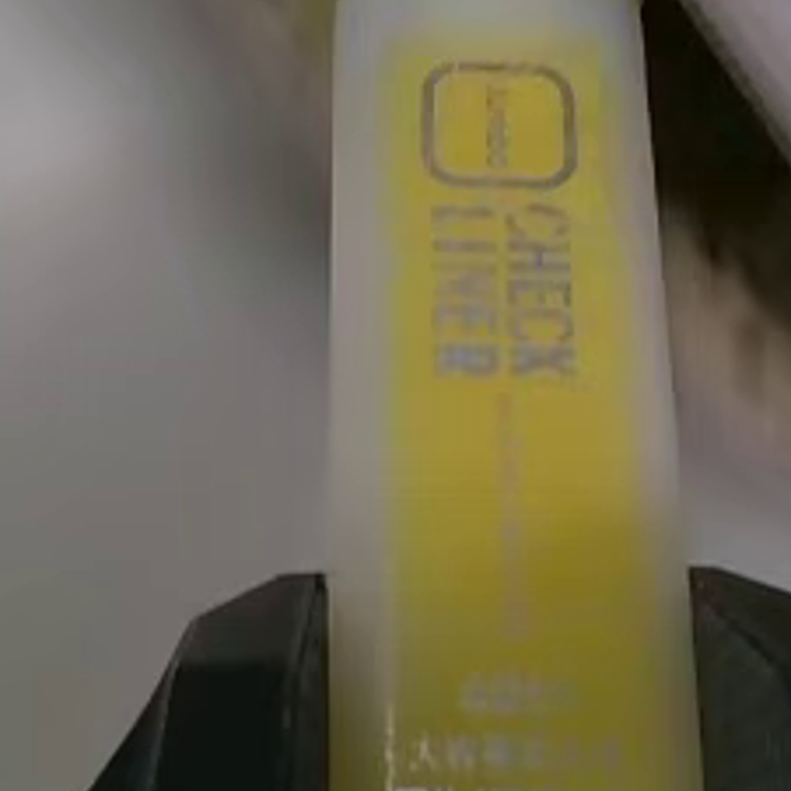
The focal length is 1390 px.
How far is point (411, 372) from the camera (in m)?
0.097
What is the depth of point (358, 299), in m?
0.100
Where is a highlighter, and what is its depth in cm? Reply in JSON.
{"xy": [509, 397], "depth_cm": 9.6}
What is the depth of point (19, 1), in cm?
18.0
